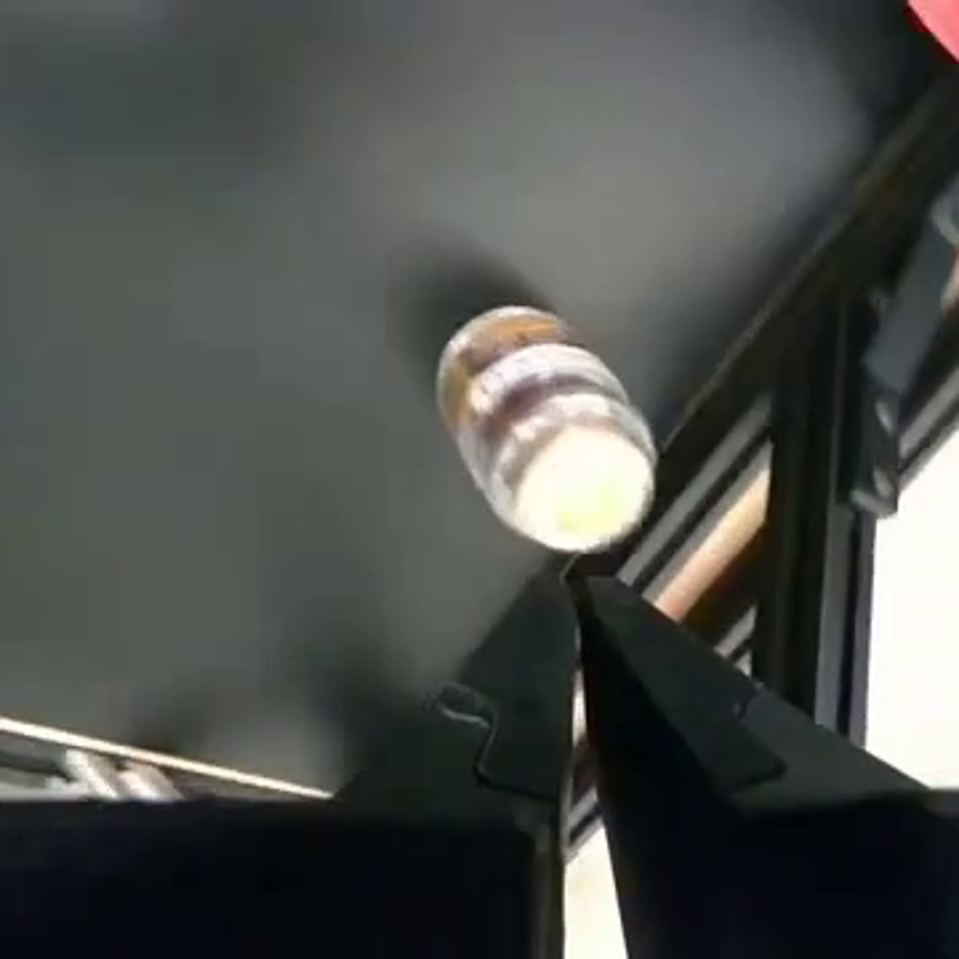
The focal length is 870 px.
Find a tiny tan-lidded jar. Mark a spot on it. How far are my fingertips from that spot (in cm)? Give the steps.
Where the fingertips would meet: pixel (590, 624), depth ≈ 10.9 cm
Tiny tan-lidded jar: pixel (542, 440), depth ≈ 18.8 cm
Forward = object depth − fingertip depth = 18.8 − 10.9 = 7.9 cm
Right of the fingertips ≈ -0.3 cm
Down from the fingertips ≈ -2.6 cm
Distance = √(forward² + right² + down²) = √(7.9² + (-0.3)² + (-2.6)²) = 8.3 cm
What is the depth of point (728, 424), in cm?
26.5
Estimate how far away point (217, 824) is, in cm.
3.5
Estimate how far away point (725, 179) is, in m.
0.229
